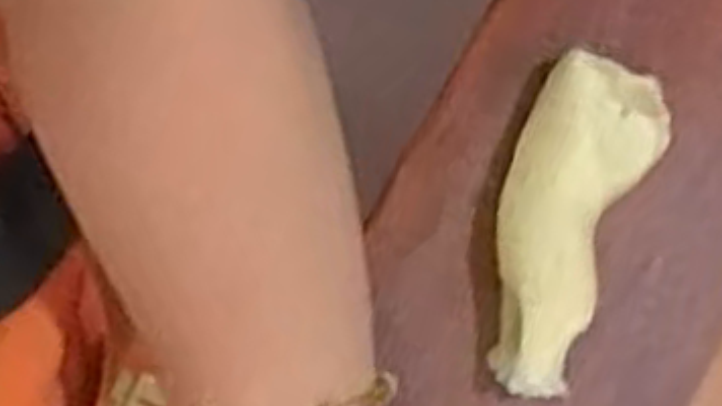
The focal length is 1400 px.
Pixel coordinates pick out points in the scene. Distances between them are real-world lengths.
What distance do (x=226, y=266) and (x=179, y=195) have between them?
2.2cm

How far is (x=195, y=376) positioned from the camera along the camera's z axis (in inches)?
14.70

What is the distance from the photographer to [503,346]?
18.10 inches

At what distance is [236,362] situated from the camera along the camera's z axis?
0.368 metres

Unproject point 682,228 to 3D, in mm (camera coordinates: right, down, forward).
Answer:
(109, 9, 475)

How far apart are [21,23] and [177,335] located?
91 millimetres

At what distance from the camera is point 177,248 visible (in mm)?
357

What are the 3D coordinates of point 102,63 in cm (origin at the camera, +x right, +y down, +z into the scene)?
(-6.3, -3.4, 34.1)

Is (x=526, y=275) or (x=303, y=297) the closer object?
(x=303, y=297)

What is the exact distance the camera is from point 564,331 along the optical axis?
1.438 ft

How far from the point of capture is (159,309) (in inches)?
14.49

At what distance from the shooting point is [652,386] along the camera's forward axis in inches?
18.37

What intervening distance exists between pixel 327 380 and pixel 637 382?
134 mm

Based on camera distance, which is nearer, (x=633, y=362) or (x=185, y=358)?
(x=185, y=358)

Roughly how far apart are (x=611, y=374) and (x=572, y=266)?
5.1 cm

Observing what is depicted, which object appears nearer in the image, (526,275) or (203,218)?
(203,218)

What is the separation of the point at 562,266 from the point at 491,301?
0.128ft

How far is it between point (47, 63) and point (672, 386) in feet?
0.777

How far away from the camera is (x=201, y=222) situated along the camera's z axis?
1.154ft

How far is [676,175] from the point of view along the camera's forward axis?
0.477 meters

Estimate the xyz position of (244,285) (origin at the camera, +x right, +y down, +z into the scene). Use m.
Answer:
(-0.030, 0.021, 0.358)
